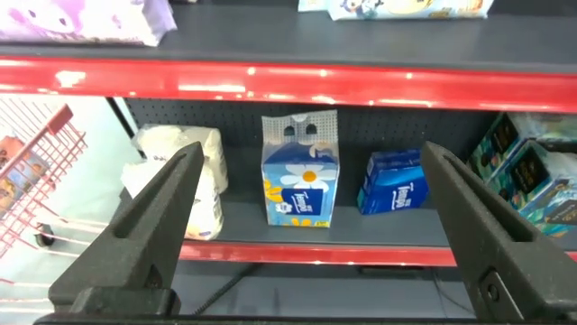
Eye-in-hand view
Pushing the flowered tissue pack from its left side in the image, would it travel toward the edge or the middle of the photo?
the middle
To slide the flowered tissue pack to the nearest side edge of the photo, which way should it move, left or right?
left
